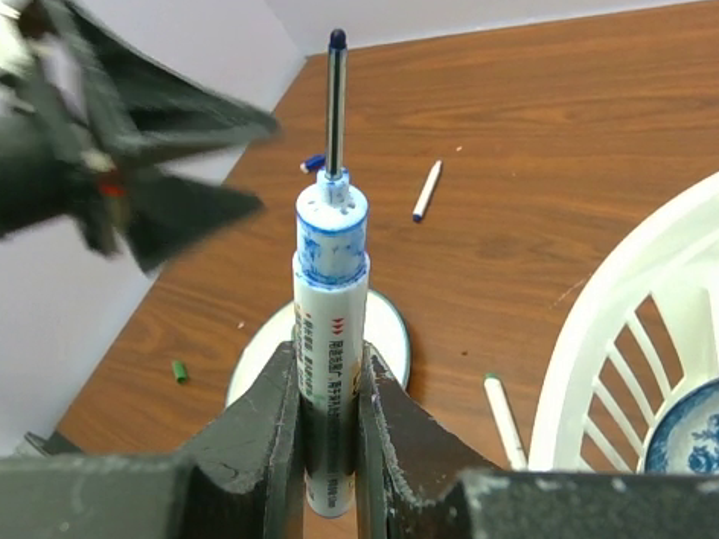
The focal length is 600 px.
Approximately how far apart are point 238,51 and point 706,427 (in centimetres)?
84.2

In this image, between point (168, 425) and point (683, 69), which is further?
point (168, 425)

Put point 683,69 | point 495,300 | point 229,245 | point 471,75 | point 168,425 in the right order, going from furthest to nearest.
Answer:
point 229,245, point 471,75, point 168,425, point 683,69, point 495,300

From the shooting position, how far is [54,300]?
78.3 centimetres

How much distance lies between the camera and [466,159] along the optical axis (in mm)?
670

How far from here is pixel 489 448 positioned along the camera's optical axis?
467mm

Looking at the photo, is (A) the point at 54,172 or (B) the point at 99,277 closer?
(A) the point at 54,172

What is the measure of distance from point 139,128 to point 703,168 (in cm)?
46.5

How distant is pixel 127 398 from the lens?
0.73m

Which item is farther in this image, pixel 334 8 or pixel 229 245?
pixel 334 8

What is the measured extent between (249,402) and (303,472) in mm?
24

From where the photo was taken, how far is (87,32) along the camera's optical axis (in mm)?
274

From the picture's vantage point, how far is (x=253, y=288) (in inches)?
28.72

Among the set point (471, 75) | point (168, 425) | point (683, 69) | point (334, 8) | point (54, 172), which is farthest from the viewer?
point (334, 8)

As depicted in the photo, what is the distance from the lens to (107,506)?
3.2cm

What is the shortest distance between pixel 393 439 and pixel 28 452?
840mm

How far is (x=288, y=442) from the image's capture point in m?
0.09

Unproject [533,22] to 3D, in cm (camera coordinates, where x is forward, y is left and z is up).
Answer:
(75.5, -21.5, 30.6)

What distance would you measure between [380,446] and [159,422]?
25.67 inches

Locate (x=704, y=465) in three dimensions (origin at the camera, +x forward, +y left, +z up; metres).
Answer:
(0.331, -0.189, -0.108)

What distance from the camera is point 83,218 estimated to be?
29.2 centimetres

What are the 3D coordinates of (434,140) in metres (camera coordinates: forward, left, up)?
(0.717, -0.088, 0.152)

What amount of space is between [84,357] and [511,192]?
616 millimetres
